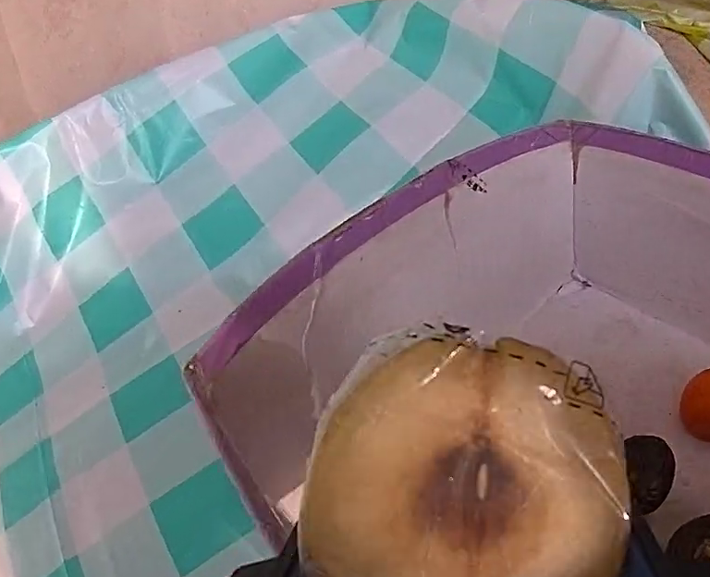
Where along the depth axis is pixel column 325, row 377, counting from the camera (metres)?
~0.252 metres

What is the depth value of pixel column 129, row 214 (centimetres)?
~47.8 centimetres

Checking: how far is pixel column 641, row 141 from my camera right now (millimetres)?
~259 millimetres

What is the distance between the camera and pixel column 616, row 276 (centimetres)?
~31.8 centimetres

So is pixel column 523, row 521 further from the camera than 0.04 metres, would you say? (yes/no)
Yes

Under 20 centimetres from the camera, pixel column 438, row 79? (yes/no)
No

